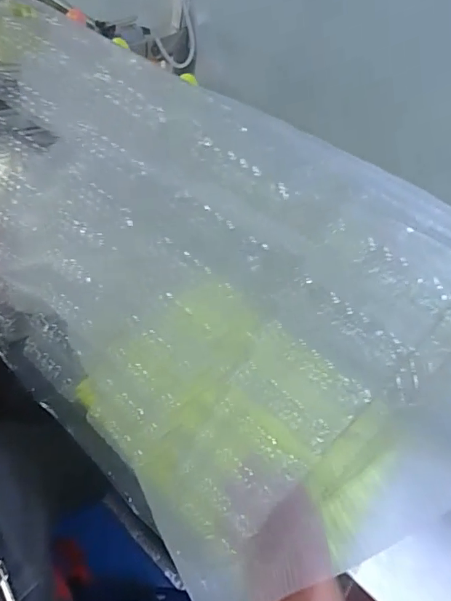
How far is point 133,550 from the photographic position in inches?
48.00

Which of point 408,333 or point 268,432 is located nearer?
point 408,333

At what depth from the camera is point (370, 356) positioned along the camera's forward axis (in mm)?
245

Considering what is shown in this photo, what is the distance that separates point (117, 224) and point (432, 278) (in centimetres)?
17.8

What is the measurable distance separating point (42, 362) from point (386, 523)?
271 millimetres

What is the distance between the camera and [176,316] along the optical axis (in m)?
0.277

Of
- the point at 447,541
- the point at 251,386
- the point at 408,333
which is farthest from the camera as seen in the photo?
the point at 447,541

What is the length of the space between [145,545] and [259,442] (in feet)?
3.647

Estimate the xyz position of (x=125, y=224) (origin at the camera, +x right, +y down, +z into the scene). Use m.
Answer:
(-0.063, -0.050, 0.265)

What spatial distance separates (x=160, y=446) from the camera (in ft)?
1.060

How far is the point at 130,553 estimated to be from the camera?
121.8 centimetres

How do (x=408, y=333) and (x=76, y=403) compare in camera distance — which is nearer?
(x=408, y=333)

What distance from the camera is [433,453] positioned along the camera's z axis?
0.260 metres

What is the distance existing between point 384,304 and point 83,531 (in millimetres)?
1238

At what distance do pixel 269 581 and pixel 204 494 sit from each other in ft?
0.227

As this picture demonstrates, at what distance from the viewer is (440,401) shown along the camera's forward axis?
24.9 cm

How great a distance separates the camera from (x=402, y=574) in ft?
1.720

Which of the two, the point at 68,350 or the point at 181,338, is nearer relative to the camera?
the point at 181,338

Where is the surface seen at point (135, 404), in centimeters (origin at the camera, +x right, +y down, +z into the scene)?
(-6.7, 7.0, 32.4)

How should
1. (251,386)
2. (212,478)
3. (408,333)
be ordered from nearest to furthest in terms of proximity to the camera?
(408,333)
(251,386)
(212,478)

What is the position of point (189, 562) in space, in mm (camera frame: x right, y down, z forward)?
(-29, 183, 342)

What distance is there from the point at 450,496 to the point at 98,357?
23.6 centimetres

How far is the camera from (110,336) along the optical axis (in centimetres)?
31.8
